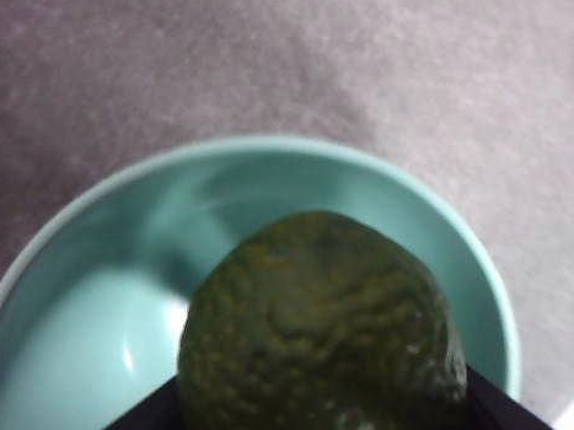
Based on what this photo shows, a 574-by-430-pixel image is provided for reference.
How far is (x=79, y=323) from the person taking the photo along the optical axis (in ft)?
0.522

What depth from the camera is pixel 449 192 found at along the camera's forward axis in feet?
0.591

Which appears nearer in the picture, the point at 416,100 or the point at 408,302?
the point at 408,302

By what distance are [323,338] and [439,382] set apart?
0.022 m

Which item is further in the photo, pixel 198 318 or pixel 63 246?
pixel 63 246

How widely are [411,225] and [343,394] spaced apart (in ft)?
0.327

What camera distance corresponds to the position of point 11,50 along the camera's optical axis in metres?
0.157

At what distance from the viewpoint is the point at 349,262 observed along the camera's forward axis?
9.7 cm

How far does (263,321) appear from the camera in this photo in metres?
0.092

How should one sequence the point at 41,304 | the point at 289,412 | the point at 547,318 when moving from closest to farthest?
the point at 289,412
the point at 41,304
the point at 547,318

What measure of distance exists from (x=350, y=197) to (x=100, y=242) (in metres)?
0.074

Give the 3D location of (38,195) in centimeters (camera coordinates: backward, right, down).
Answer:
(-16.4, -7.0, -0.5)

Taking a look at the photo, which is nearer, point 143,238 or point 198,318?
point 198,318

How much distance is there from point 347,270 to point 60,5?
11.4 centimetres

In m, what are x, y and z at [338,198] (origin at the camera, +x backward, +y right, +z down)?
(-0.175, 0.016, -0.005)

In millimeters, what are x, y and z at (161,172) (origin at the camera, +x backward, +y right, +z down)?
(-167, -36, -12)

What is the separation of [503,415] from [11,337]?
0.403 feet

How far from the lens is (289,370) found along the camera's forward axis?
8.9 centimetres

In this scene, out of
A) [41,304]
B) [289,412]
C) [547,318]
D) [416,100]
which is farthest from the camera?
[547,318]

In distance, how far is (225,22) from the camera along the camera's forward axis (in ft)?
0.533

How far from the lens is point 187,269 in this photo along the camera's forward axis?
168mm

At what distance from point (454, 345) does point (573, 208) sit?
112 millimetres

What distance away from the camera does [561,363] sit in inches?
7.76
